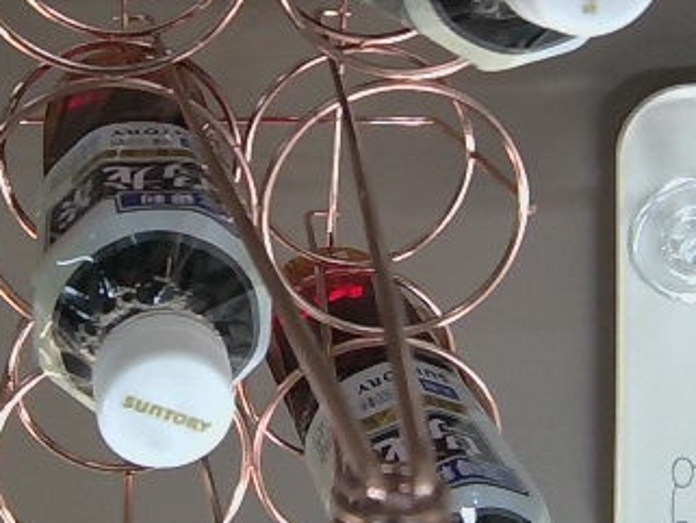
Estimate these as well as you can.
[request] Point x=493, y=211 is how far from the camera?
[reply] Around 53.5 centimetres
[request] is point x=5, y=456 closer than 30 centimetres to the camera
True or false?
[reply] False
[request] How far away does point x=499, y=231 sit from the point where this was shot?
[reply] Around 53.9 centimetres
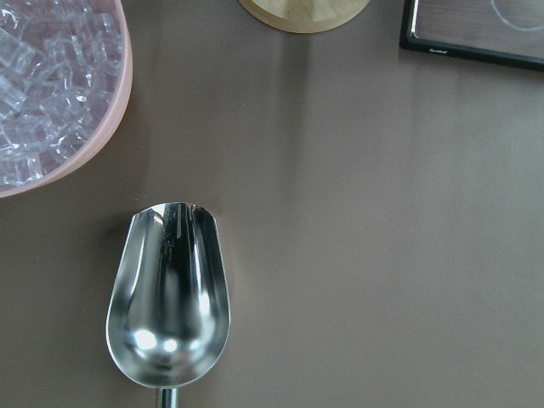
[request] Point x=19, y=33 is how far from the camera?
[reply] Around 29.9 centimetres
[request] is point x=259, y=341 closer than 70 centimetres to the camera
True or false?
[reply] True
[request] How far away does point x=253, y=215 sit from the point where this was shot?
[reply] Around 35.2 centimetres
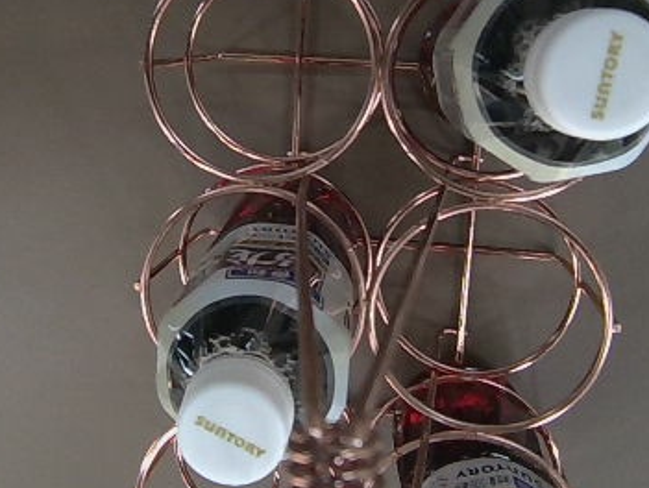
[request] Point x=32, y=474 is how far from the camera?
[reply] Around 47.8 centimetres
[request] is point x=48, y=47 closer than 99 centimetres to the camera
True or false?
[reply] True
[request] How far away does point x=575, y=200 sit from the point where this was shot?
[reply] Around 41.6 centimetres
